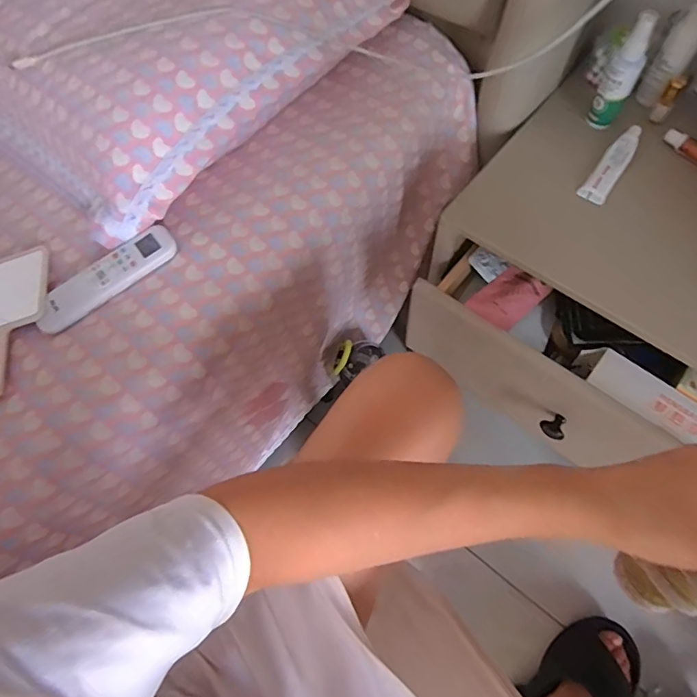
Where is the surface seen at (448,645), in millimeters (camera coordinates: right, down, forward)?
(110, 326, 552)

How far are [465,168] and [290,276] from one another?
0.943ft

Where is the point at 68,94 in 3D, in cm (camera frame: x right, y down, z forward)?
(-26.6, -24.1, 47.7)

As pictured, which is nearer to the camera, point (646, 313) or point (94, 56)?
point (94, 56)

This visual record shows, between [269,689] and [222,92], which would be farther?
[222,92]

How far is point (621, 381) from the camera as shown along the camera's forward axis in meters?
0.526

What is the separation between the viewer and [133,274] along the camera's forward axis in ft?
1.553

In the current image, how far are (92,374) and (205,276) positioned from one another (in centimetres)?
13.2

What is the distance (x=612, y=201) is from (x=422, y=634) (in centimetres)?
52.0

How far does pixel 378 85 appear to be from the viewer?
1.854ft

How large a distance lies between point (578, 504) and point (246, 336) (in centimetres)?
34.1

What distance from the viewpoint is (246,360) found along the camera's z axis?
0.521 meters

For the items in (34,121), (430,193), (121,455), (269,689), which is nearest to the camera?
(269,689)

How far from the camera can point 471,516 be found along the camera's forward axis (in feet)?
0.908

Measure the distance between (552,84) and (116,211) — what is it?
51.5 cm

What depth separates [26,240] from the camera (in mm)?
507

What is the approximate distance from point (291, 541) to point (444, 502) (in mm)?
89

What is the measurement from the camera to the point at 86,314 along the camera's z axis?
471mm

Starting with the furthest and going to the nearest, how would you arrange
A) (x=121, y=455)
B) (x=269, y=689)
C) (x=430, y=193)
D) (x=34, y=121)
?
(x=430, y=193) → (x=34, y=121) → (x=121, y=455) → (x=269, y=689)

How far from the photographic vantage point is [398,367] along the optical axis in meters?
0.400

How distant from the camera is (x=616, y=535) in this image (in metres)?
0.250

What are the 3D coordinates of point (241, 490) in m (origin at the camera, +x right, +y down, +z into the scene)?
(-0.064, 0.085, 0.302)

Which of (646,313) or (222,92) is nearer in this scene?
(222,92)
